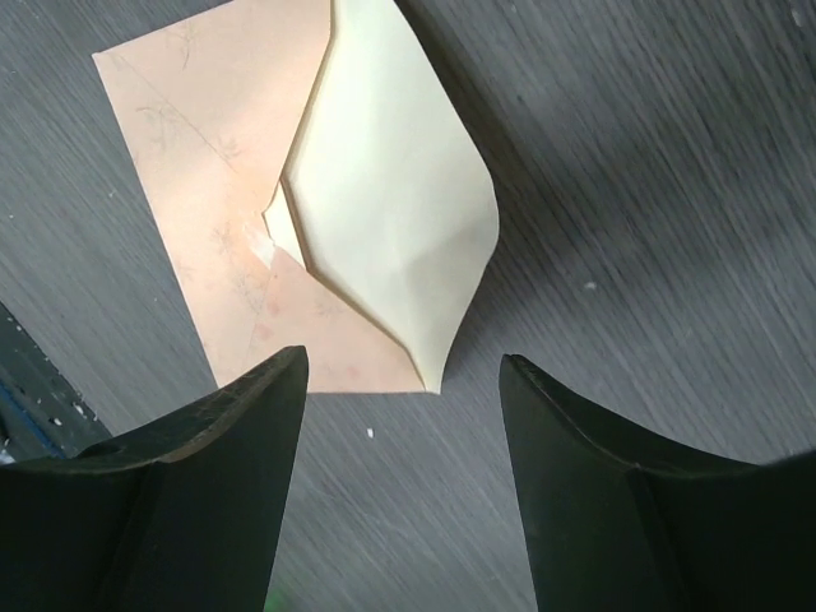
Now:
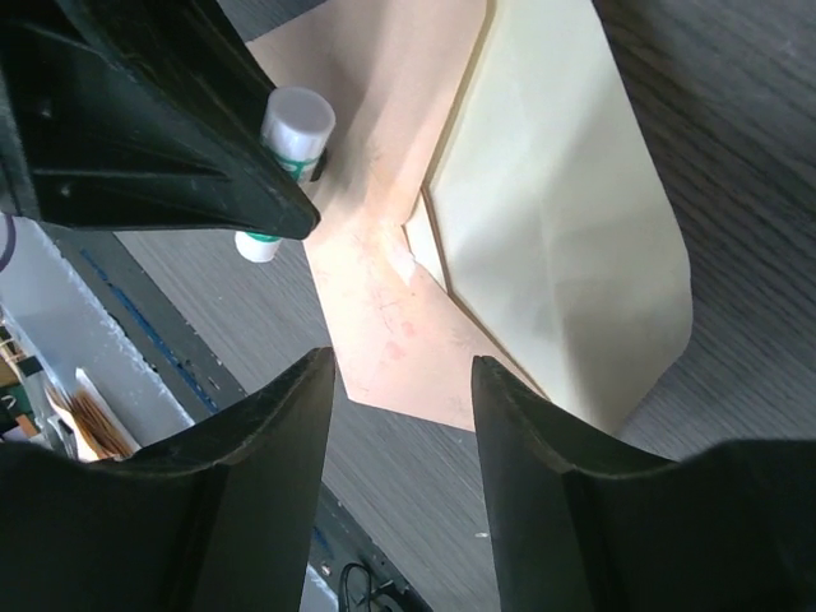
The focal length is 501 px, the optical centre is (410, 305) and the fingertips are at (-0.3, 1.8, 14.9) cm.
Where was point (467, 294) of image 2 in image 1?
[326, 269]
